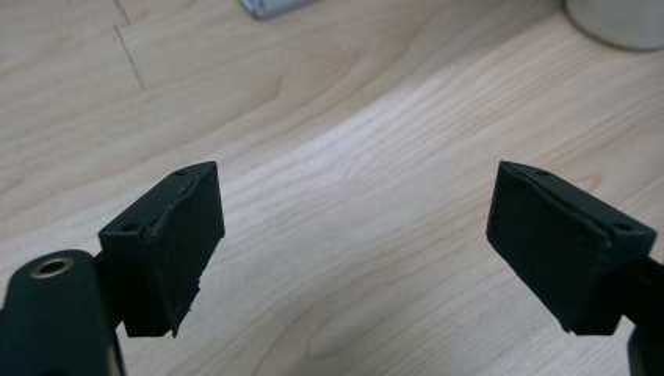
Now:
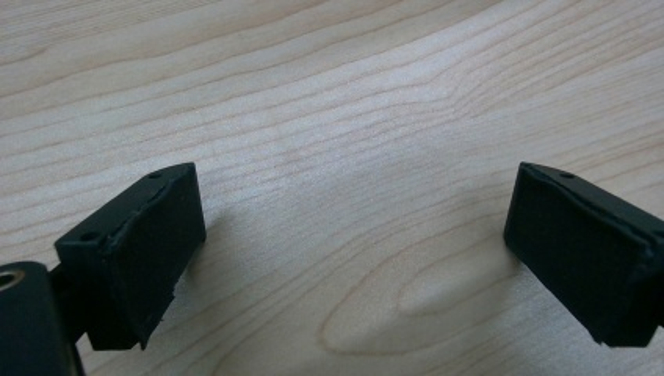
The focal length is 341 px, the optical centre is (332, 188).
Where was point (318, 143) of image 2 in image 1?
[243, 232]
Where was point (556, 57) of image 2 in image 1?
[421, 138]
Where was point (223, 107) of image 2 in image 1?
hidden
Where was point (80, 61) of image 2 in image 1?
[51, 187]
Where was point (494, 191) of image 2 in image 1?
[375, 253]
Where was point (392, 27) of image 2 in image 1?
[296, 129]
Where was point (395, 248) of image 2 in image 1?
[304, 307]
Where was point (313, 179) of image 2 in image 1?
[241, 261]
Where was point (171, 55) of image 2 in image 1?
[125, 173]
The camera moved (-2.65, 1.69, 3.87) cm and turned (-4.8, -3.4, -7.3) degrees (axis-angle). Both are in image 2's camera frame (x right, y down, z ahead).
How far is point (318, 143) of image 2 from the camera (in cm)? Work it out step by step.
In image 1: (243, 232)
Lens distortion: small
Corrected for the turn = (243, 232) rotated by (4.8, 3.4, 7.3) degrees = (262, 193)
Disparity in x = 262 − 318 = -56 px
Pixels from centre = 262 − 332 = -70 px
Depth = (focal length × move right − pixels from centre × move ahead) / disparity = (341 × (-2.65) − (-70) × 3.87) / (-56) = (-903.65 − (-270.9)) / (-56) = -632.75 / (-56) = 11.3 cm
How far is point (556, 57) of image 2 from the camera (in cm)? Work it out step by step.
In image 1: (421, 138)
Lens distortion: small
Corrected for the turn = (421, 138) rotated by (4.8, 3.4, 7.3) degrees = (452, 121)
Disparity in x = 452 − 556 = -104 px
Pixels from centre = 452 − 332 = 120 px
Depth = (focal length × move right − pixels from centre × move ahead) / disparity = (341 × (-2.65) − 120 × 3.87) / (-104) = (-903.65 − 464.4) / (-104) = -1368.05 / (-104) = 13.2 cm
